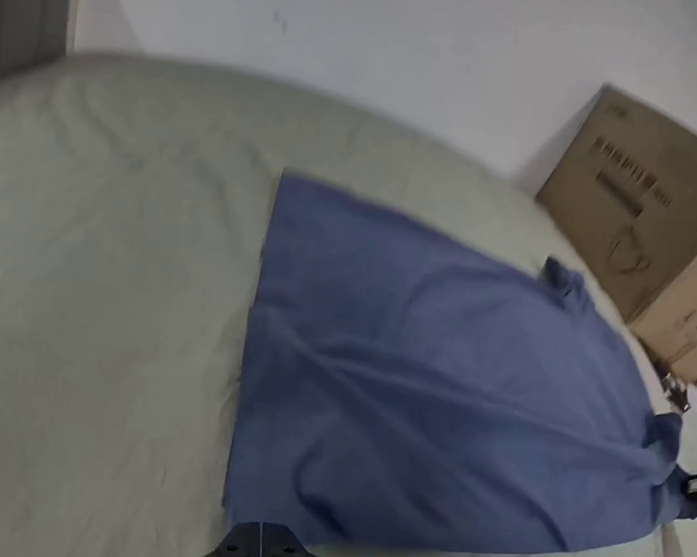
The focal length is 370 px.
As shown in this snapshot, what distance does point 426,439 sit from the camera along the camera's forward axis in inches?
8.45

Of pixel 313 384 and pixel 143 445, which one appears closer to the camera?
pixel 143 445

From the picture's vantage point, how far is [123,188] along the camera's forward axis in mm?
286

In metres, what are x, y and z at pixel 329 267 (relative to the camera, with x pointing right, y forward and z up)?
(-0.015, 0.300, 0.009)

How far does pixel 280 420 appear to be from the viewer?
185mm

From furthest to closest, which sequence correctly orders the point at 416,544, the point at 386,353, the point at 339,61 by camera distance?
the point at 339,61, the point at 386,353, the point at 416,544

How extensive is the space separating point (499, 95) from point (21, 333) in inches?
47.51

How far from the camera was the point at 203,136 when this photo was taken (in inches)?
16.68

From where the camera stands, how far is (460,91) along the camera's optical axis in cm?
99.2

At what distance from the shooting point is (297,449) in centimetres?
17.5

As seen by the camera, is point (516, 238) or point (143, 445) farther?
point (516, 238)

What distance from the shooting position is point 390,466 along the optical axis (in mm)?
189

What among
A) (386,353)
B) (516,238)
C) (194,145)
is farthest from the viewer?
(516,238)

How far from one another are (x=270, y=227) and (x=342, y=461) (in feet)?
0.68

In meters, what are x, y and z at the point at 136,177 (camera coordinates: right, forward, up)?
(-0.191, 0.305, 0.106)

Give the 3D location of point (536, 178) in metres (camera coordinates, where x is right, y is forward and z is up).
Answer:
(0.637, 1.152, 0.359)

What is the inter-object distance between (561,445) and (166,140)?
51.0 centimetres

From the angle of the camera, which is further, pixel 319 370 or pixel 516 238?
pixel 516 238

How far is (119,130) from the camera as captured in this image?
0.37m

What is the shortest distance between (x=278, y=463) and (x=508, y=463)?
172mm

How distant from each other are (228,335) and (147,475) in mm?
99

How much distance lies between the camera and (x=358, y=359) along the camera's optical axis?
236mm

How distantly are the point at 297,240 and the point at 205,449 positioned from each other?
199 mm
